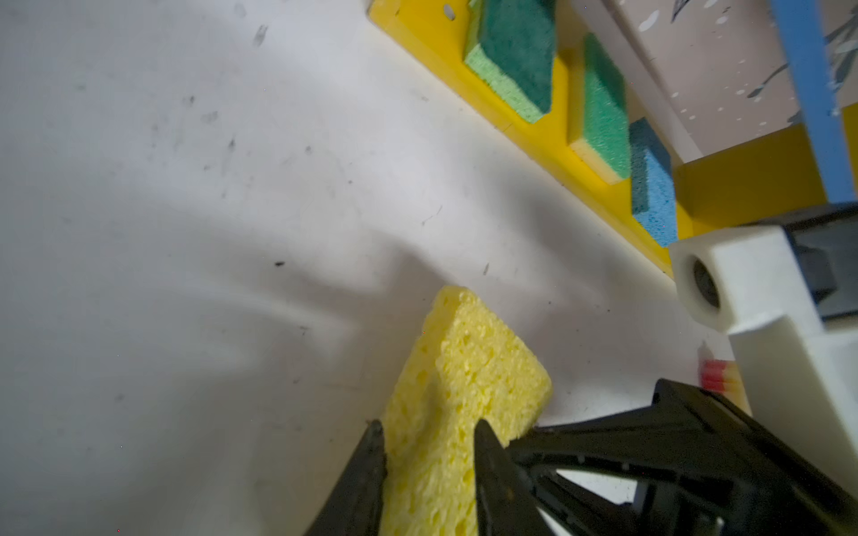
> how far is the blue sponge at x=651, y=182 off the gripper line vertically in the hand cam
0.6 in up
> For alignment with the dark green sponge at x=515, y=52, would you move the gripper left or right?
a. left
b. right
b.
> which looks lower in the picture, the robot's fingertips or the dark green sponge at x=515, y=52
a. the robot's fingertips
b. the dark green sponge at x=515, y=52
a.
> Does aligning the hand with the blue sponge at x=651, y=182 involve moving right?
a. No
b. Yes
b.
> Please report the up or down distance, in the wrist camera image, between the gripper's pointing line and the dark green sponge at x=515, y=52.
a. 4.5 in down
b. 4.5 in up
b.
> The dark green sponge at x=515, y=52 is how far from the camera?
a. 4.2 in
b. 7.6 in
b.
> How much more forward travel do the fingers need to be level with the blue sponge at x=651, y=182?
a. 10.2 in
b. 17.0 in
a.
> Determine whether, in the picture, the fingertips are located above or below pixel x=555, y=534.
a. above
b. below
a.
